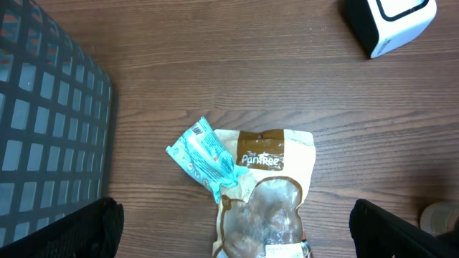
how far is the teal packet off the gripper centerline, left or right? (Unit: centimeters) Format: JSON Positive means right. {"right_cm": -4.5}
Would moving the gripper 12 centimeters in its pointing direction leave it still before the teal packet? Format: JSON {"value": true}
